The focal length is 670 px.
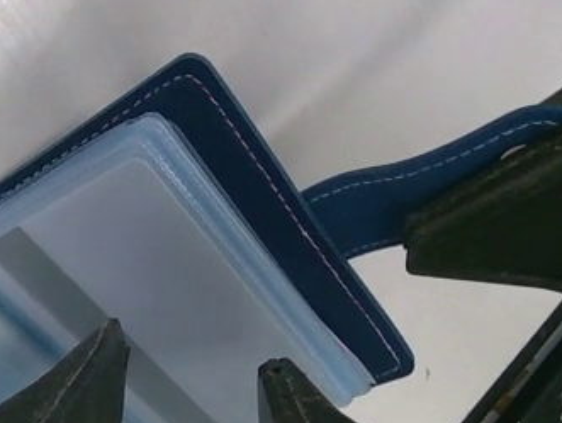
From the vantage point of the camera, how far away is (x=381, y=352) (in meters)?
0.167

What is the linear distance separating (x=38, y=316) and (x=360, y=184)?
0.283 ft

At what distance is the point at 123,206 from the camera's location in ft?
0.470

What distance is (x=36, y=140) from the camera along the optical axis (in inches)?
6.69

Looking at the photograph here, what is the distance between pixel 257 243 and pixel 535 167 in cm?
5.8

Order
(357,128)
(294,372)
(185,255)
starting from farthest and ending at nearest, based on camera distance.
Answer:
(357,128) > (185,255) > (294,372)

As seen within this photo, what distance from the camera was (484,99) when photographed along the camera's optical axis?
27.1cm

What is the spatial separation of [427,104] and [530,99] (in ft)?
0.199

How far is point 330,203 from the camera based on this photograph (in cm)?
14.7

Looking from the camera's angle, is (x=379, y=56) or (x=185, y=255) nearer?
(x=185, y=255)

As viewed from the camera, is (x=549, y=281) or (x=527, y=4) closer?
(x=549, y=281)

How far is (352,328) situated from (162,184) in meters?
0.059

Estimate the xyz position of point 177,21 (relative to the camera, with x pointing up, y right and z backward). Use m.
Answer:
(0.053, -0.029, -0.191)

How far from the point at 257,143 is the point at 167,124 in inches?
0.75

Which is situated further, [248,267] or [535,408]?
[535,408]

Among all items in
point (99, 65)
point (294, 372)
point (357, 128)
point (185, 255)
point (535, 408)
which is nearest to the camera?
point (294, 372)

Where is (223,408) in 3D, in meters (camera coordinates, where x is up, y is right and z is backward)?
(-0.055, -0.016, -0.180)

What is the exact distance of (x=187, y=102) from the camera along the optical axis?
0.450 feet

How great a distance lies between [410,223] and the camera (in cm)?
14.2

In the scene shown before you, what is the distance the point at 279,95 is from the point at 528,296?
162mm

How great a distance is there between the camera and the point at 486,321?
290 mm

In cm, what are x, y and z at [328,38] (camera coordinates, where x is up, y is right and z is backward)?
(5.5, 1.5, -22.3)

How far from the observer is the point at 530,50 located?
285mm
